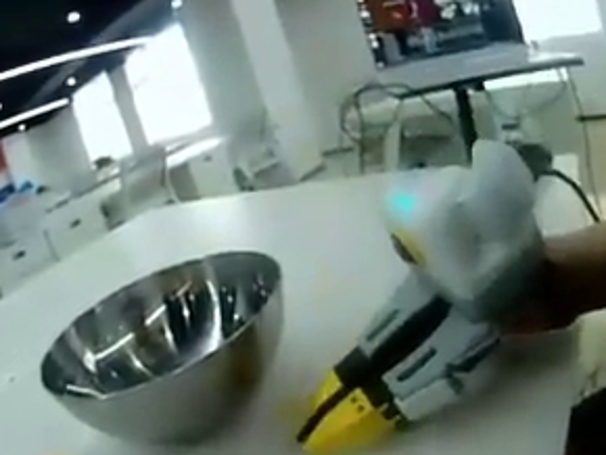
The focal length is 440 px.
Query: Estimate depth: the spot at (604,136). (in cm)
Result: 326.8
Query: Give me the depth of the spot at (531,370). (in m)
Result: 0.260
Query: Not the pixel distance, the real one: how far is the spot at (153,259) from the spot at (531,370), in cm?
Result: 69.0
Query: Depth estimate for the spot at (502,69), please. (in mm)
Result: 678
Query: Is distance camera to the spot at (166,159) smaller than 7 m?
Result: Yes
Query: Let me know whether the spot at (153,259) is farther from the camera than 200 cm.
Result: No
